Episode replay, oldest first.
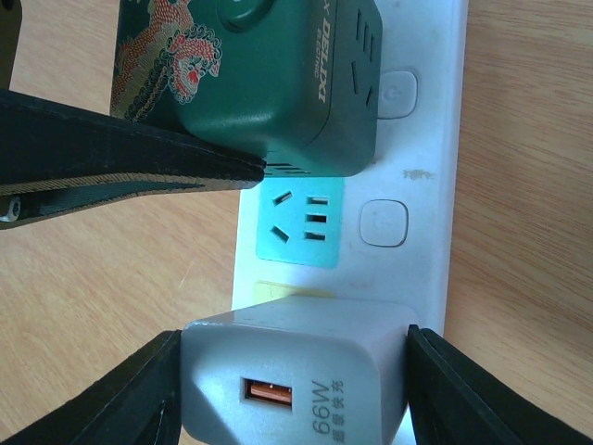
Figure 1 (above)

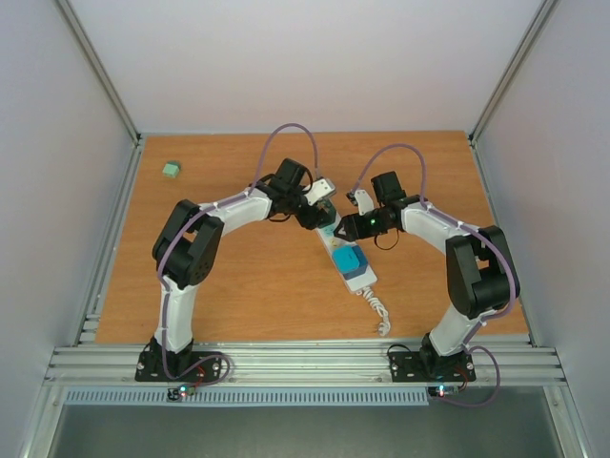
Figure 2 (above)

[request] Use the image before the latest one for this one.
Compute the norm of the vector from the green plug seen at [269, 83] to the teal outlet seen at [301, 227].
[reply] about 2.7 inches
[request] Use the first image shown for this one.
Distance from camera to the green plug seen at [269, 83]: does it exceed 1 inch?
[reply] yep
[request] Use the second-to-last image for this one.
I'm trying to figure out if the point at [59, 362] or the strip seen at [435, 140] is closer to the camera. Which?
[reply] the strip seen at [435, 140]
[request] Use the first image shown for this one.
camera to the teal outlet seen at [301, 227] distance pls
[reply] about 5.2 inches
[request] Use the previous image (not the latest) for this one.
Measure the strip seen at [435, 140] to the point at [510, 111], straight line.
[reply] about 1.5 inches
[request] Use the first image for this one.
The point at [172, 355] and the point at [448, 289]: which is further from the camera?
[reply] the point at [448, 289]
